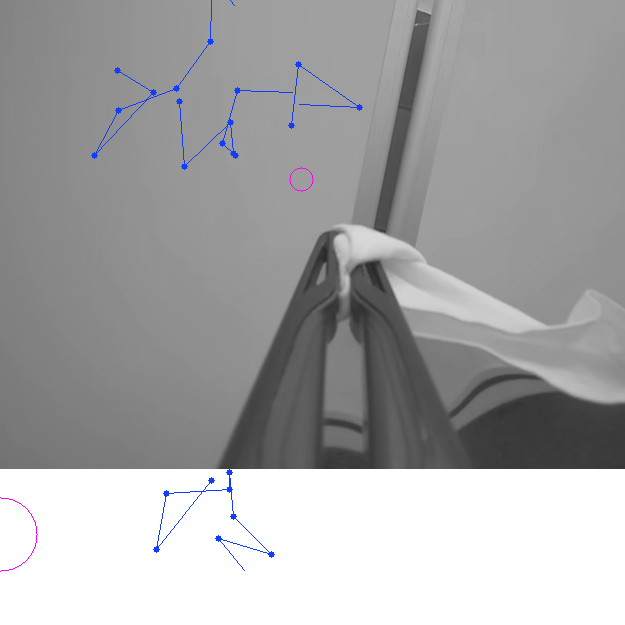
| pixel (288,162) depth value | 377 mm |
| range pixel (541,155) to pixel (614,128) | 154 mm |
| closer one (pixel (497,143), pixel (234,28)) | pixel (234,28) |
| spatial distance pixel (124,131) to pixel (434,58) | 343 mm |
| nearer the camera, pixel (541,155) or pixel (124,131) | pixel (124,131) |
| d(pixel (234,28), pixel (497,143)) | 356 mm |
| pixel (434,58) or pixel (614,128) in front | pixel (434,58) |
